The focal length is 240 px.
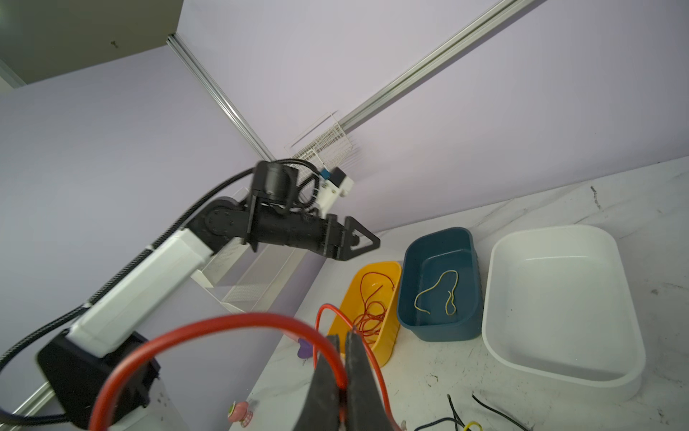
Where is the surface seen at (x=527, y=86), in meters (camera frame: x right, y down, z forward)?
(0.388, -0.236, 0.501)

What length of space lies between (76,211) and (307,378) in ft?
2.272

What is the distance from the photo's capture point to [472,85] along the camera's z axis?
0.542 meters

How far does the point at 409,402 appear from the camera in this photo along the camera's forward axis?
0.429 meters

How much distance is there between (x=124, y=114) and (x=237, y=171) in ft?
1.110

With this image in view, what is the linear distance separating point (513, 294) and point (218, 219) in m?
0.520

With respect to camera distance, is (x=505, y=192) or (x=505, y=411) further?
(x=505, y=192)

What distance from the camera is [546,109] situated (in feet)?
1.674

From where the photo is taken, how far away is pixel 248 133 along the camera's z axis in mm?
931

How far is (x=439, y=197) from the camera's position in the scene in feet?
2.477

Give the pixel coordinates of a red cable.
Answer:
(242, 317)

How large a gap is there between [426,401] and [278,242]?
357 mm

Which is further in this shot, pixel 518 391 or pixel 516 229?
pixel 516 229

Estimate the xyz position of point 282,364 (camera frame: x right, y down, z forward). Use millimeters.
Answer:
(-170, 433, 717)

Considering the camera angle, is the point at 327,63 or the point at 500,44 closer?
the point at 500,44

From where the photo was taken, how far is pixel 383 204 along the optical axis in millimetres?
878

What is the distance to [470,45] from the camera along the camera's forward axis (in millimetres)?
495

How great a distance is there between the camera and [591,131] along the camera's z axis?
1.640 feet
